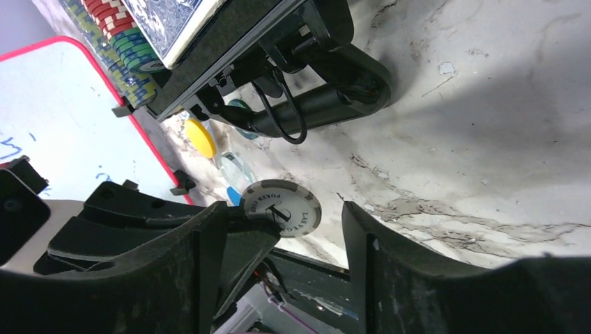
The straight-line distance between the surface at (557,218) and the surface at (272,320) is 29.1 in.
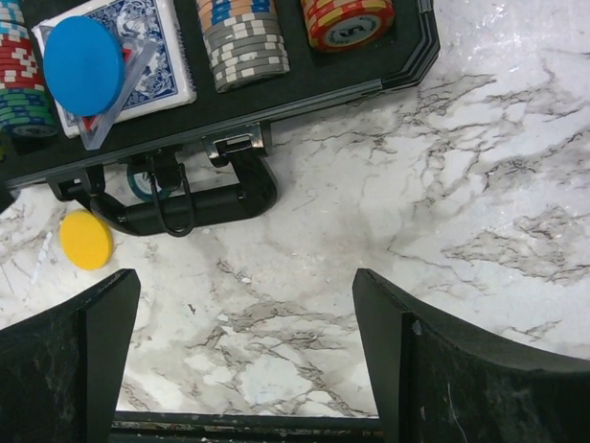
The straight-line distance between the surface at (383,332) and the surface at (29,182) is 10.3 in.
